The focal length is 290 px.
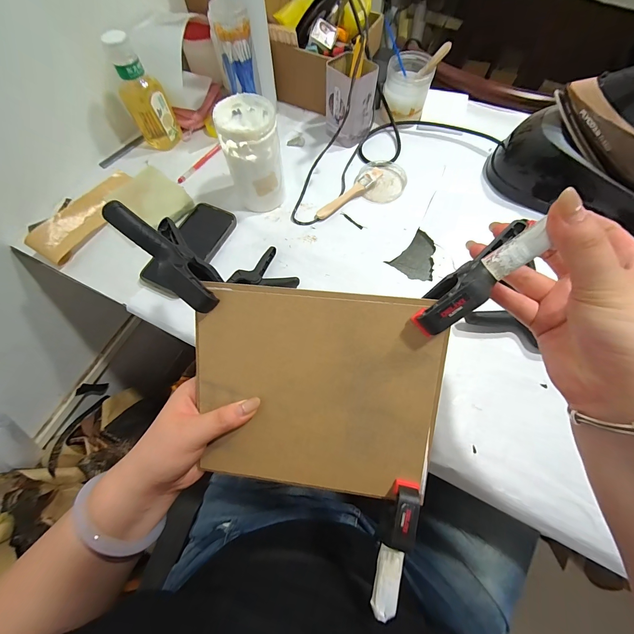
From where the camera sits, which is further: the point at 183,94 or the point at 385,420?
the point at 183,94

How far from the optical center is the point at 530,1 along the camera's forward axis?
1401 millimetres

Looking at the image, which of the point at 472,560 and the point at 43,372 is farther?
the point at 43,372

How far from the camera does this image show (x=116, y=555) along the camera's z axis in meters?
0.257

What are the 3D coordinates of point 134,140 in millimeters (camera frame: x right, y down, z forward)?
(-364, -353, 573)

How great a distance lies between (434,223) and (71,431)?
0.889m

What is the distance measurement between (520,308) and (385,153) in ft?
1.433

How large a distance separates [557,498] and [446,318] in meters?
0.293

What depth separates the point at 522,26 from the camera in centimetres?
147.3

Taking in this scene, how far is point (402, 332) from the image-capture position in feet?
0.747

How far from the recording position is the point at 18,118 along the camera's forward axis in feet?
1.225

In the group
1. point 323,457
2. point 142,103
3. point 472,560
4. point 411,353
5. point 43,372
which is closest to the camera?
point 411,353

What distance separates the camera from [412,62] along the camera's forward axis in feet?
1.741

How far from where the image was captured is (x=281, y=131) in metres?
0.569

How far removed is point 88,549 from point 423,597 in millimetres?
407

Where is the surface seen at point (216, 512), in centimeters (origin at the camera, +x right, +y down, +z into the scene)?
(-15.8, 30.6, 45.0)

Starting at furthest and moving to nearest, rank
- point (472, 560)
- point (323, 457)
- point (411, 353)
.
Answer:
point (472, 560) → point (323, 457) → point (411, 353)

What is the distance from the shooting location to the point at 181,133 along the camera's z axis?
0.560 m

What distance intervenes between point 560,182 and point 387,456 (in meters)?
0.604

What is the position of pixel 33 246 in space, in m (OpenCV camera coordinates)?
(-0.427, -0.106, 0.432)

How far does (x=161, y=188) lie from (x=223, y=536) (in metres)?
0.547

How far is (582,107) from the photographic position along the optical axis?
0.393 m

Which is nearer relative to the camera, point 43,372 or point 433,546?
point 433,546
